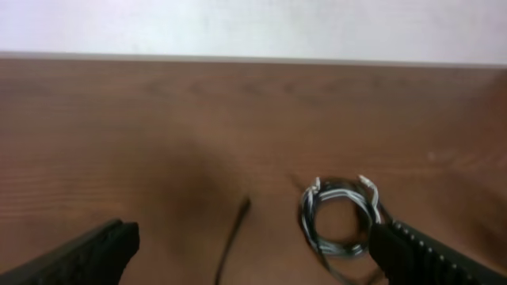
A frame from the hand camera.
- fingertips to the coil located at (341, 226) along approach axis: 23 centimetres.
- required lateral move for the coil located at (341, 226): Right.
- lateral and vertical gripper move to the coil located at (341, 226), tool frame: 13 centimetres to the right, 22 centimetres down.
